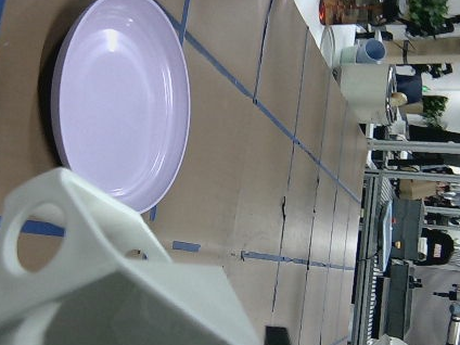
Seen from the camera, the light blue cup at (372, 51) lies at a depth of 164.6 cm.
